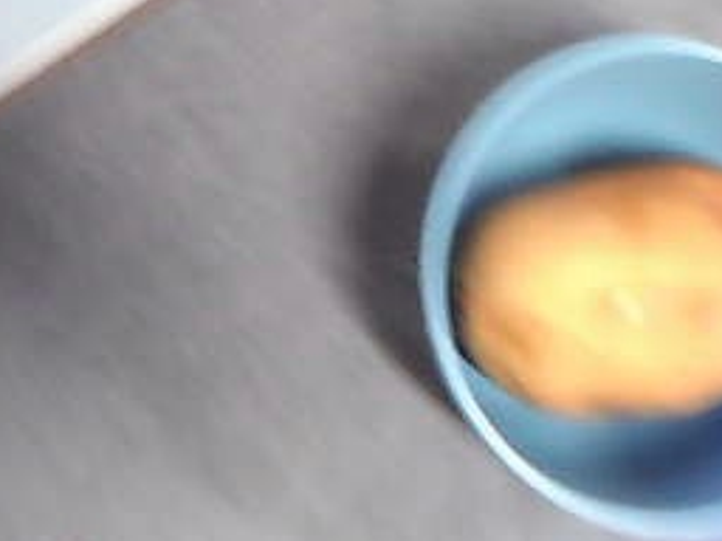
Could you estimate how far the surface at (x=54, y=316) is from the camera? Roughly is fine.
Approximately 33 centimeters
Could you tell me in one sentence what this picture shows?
A blurry view from above shows a rounded yellow-brown item, possibly a potato or bread roll, inside a round blue container on a grey surface, with the edge of something pale in the top left corner.
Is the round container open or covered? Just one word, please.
Open
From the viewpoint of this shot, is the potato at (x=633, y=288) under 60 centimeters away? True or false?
True
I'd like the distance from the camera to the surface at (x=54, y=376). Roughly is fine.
Approximately 33 centimeters
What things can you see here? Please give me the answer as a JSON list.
["round blue container", "rounded yellow-brown item", "grey surface", "pale edge of an object in the corner"]
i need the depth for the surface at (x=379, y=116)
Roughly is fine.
Approximately 36 centimeters
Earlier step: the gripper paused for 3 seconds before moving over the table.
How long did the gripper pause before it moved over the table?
It paused for 3 seconds.
